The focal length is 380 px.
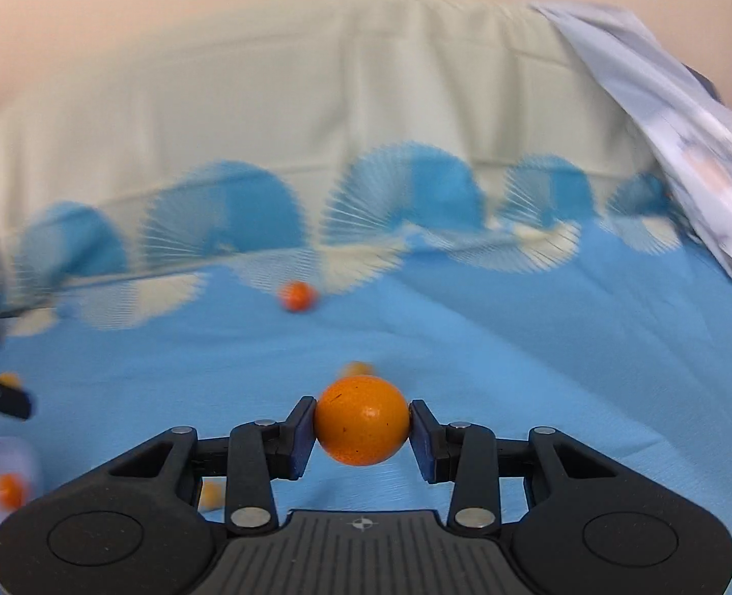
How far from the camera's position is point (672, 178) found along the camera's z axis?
60.0 centimetres

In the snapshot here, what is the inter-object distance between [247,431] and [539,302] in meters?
0.420

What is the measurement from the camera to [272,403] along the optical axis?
0.331 m

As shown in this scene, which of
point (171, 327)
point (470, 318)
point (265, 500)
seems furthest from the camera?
point (171, 327)

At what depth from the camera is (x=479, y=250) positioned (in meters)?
0.543

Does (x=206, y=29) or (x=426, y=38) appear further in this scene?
(x=426, y=38)

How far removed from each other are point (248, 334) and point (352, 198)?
0.890ft

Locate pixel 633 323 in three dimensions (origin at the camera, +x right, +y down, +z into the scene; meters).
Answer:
(0.318, 0.027, 0.373)

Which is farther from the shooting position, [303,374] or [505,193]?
[505,193]

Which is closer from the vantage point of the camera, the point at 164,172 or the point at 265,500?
the point at 265,500

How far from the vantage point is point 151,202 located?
51.0 cm

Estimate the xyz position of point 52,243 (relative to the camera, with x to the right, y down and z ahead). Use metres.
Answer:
(-0.524, -0.100, 0.477)

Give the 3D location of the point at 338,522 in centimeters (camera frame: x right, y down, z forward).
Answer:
(-0.5, 3.7, 5.5)

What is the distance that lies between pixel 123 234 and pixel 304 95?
0.353 m

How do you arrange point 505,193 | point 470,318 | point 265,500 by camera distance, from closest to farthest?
point 265,500 < point 470,318 < point 505,193

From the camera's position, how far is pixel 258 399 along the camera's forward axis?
1.106 ft

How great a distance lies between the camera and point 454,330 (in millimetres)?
385

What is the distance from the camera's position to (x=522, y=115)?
58.1cm

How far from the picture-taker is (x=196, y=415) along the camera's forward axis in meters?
0.321

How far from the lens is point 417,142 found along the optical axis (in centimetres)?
55.3

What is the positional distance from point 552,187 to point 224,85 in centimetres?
58.3

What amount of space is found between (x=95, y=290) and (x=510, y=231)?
676mm

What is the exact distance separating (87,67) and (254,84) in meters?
0.312
